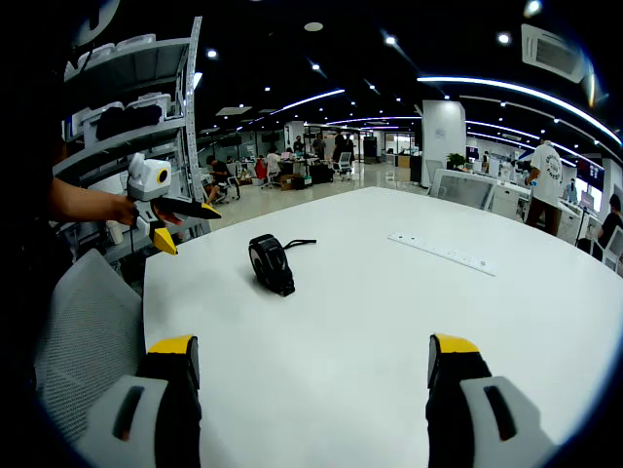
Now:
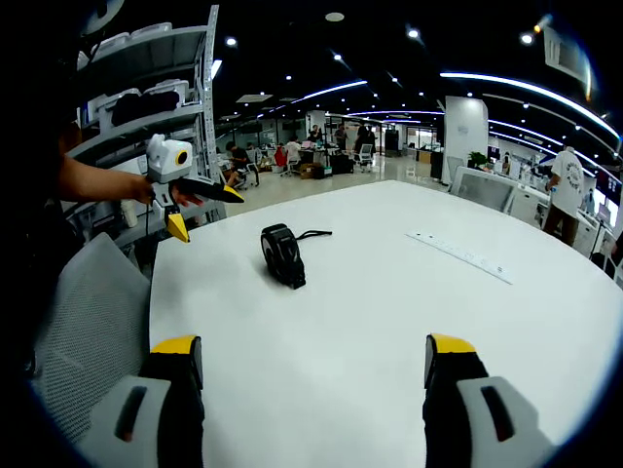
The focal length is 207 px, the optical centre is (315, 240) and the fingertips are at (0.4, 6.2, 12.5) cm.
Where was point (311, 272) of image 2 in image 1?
[299, 280]
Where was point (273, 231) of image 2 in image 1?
[260, 241]
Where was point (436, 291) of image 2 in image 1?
[423, 289]
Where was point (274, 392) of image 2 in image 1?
[272, 394]
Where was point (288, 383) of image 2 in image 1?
[285, 385]
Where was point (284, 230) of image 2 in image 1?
[271, 240]
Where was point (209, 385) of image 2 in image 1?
[205, 391]
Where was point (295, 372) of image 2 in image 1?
[291, 374]
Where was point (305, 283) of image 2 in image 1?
[294, 290]
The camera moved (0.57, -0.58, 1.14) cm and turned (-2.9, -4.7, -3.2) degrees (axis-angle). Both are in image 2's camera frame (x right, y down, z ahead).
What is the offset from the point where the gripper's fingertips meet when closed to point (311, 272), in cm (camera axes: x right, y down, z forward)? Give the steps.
Same point in image 1: (299, 280)
Lens distortion: small
With the camera's turn undone = (299, 280) rotated by (2.9, 4.7, 3.2) degrees = (314, 269)
Disparity in x = 314 − 311 = 3 px, too small to triangulate
Depth by eye ≈ 36.5 cm
Right of the camera = (x − centre x) × depth ÷ focal length = (311 − 315) × 36.5 ÷ 207 = -0.7 cm
Down from the camera = (y − centre y) × depth ÷ focal length = (272 − 240) × 36.5 ÷ 207 = 5.6 cm
From the fingertips = (right, down, depth) − fingertips = (-0.7, 5.6, 36.5) − (0.4, 6.2, 12.5) = (-1.1, -0.6, 24.0) cm
Is that point where the fingertips would close? no
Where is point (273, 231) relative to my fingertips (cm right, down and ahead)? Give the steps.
Same point in image 1: (260, 241)
Lens distortion: small
With the camera's turn undone = (260, 241) rotated by (2.9, 4.7, 3.2) degrees = (278, 228)
Disparity in x = 278 − 273 = 5 px, too small to triangulate
Depth by eye ≈ 32.8 cm
Right of the camera ≈ -6.8 cm
Down from the camera ≈ -1.5 cm
From the fingertips = (right, down, depth) − fingertips = (-6.8, -1.5, 32.8) − (0.4, 6.2, 12.5) = (-7.2, -7.7, 20.3) cm
Is that point where the fingertips would close? no
